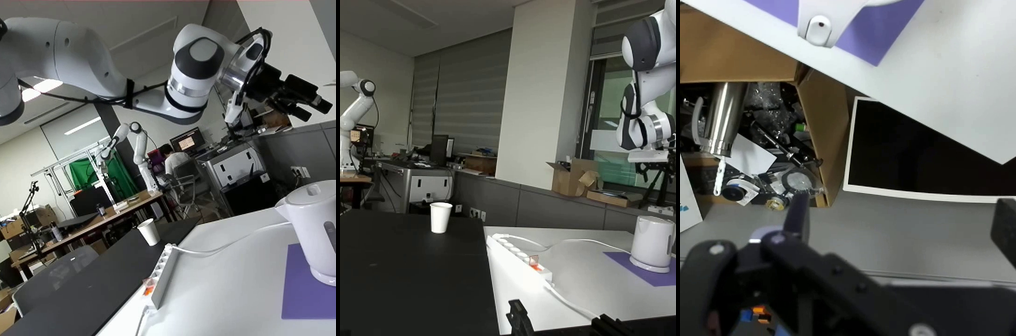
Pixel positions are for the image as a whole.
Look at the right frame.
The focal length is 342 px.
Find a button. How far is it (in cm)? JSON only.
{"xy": [819, 30], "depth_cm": 25.4}
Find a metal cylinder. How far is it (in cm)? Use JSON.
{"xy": [726, 117], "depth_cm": 89.9}
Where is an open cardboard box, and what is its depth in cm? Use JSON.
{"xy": [828, 136], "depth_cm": 106.2}
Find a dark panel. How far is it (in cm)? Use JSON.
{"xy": [940, 162], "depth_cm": 110.4}
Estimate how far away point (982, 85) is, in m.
0.472
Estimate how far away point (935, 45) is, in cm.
43.3
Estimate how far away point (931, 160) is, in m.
1.112
